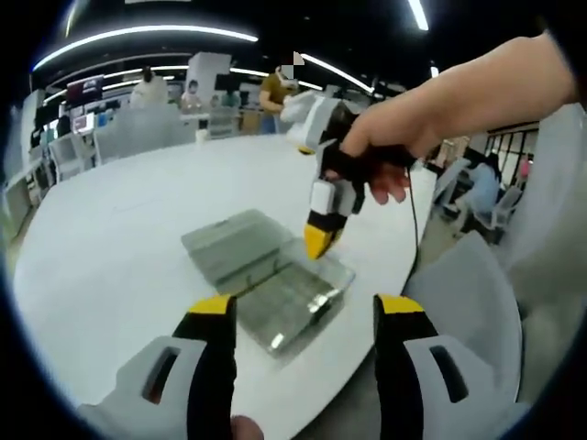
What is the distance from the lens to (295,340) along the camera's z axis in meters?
0.21

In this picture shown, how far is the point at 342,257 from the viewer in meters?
0.36

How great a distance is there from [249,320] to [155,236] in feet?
0.85

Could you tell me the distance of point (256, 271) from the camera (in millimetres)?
270

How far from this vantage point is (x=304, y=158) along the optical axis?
91.8 cm

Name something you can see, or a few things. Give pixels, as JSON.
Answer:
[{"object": "clear compartment box", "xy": [266, 275]}, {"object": "white table", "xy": [119, 229]}]

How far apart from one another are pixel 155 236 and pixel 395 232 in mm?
567

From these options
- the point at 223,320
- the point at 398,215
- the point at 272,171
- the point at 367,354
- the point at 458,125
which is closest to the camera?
the point at 223,320

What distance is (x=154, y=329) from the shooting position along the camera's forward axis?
0.543 feet

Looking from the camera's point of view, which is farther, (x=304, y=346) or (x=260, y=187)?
(x=260, y=187)

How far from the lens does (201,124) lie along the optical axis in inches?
95.29

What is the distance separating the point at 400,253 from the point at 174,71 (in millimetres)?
5543

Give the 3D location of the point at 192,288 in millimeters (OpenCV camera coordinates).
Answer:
(-165, 113, 243)

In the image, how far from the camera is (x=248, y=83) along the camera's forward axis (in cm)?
382.7

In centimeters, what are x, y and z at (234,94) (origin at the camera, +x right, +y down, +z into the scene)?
(-150.7, -261.6, 356.0)

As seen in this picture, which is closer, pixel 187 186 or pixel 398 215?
pixel 187 186

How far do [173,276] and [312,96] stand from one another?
32.5 cm

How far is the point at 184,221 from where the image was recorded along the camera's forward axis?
1.218 feet
